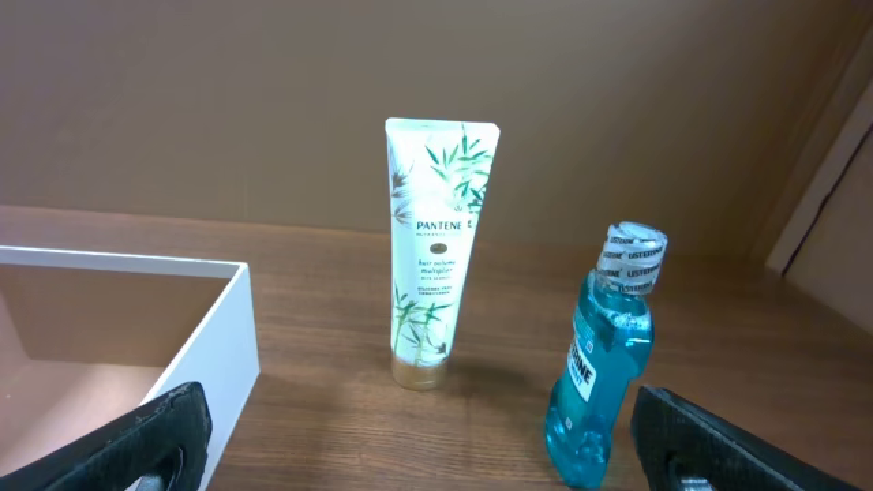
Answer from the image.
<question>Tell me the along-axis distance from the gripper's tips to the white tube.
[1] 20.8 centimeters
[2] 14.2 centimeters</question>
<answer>[1]</answer>
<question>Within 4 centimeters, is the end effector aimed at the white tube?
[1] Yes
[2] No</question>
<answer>[2]</answer>
